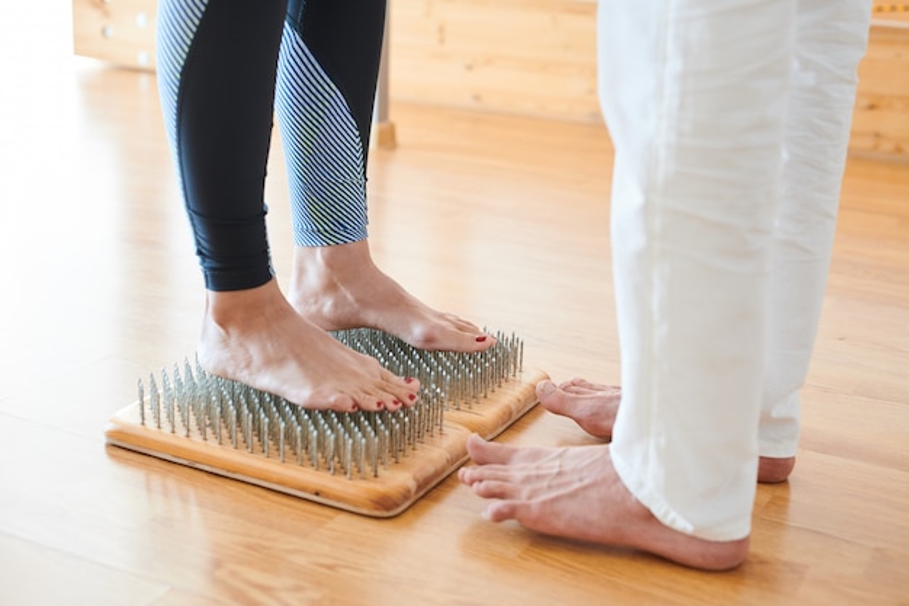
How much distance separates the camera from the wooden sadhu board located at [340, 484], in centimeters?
172.9
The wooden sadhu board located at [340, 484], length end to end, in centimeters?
41.0
